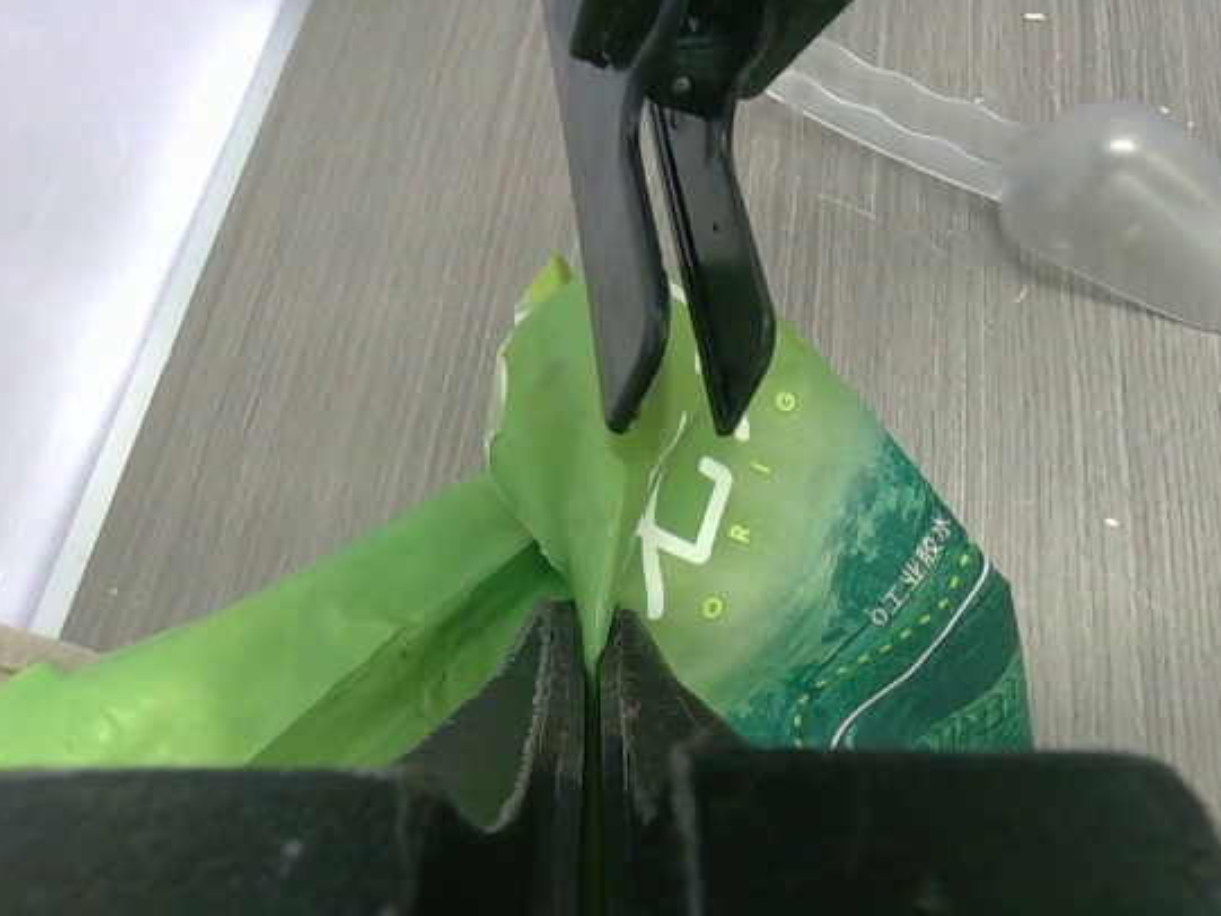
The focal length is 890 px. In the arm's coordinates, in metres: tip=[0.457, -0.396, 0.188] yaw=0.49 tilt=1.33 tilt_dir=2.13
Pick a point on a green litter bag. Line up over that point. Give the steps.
Green litter bag: at (802, 580)
Going straight down, the gripper lands at: (586, 632)
Error right in the picture ~ 0.037 m
Error up in the picture ~ 0.011 m
Picture right, in the arm's axes = (cos(yaw), sin(yaw)) = (cos(0.49), sin(0.49)) = (0.882, 0.471)
Picture up, in the arm's axes = (-sin(yaw), cos(yaw)) = (-0.471, 0.882)
Move = error right * picture right + error up * picture up = 0.037 * (0.882, 0.471) + 0.011 * (-0.471, 0.882) = (0.027, 0.027) m
Target = tip + move = (0.457, -0.396) + (0.027, 0.027) = (0.484, -0.369) m
Length of the move = sqrt(0.027**2 + 0.027**2) = 0.038 m
Lined up already (within 0.02 m)? 0.038 >= 0.02, so no
